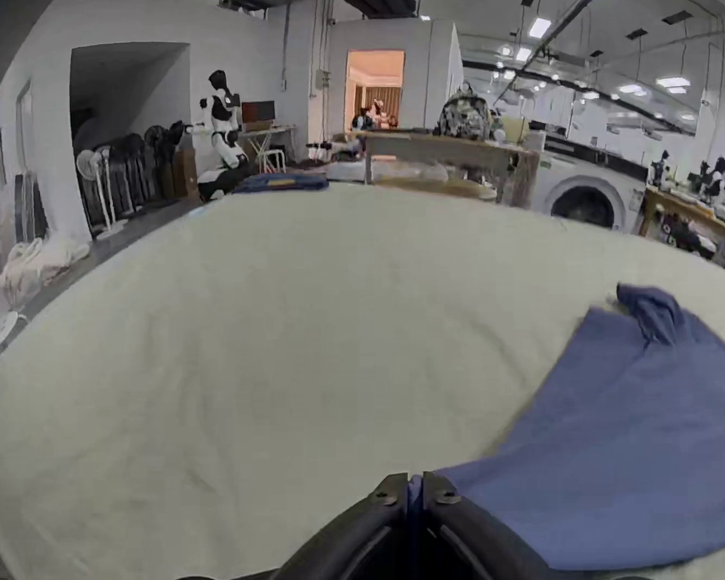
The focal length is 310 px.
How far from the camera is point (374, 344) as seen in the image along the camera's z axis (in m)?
0.31

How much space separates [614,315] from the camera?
0.34 m

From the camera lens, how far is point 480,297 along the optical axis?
395mm

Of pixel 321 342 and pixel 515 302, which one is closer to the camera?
pixel 321 342

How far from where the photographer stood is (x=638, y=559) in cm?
7.8

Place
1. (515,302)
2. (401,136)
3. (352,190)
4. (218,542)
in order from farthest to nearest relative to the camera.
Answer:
(401,136)
(352,190)
(515,302)
(218,542)

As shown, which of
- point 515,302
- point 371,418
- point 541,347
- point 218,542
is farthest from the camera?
point 515,302

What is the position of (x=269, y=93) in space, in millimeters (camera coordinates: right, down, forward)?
(-1831, -3704, 5034)

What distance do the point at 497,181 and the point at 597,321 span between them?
1.48 m

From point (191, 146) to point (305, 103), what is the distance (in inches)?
89.55

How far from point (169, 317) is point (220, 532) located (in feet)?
0.92

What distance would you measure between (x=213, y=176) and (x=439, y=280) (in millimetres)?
3587

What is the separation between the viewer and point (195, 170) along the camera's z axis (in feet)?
13.50

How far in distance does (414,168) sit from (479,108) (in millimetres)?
616

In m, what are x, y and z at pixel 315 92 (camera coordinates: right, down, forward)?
(-1.008, -3.818, 5.280)

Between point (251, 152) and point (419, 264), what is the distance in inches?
170.15

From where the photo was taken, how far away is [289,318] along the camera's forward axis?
0.35 m

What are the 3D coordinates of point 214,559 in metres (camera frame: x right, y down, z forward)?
(-0.101, 0.159, 0.129)

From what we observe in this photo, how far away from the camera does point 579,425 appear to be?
0.669 ft

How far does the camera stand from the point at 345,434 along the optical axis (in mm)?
217

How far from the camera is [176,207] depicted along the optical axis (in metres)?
3.52

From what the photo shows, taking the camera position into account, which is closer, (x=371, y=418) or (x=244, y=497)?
(x=244, y=497)

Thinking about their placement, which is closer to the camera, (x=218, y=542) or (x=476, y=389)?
(x=218, y=542)
